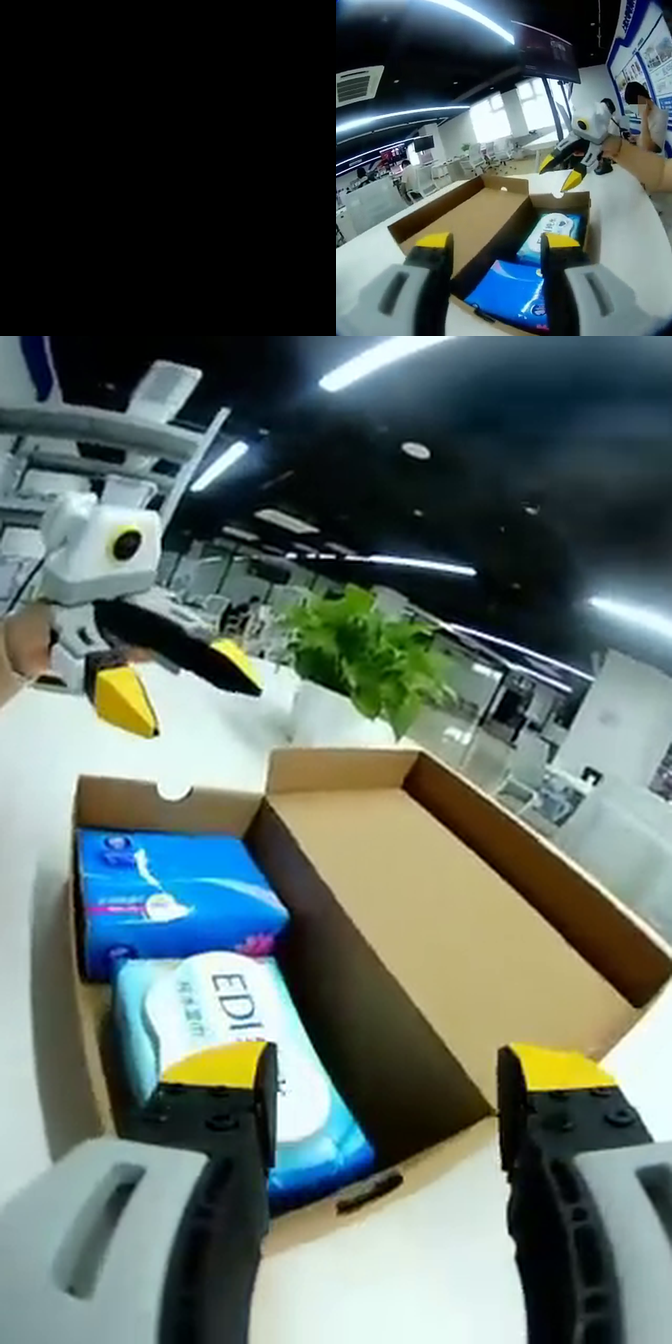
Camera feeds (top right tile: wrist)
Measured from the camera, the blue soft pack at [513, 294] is 13.9 cm away.
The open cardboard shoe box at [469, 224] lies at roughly 27.1 cm from the camera.
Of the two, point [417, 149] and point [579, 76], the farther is point [417, 149].
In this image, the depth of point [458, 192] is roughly 36.3 cm.
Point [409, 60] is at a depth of 150.8 cm.
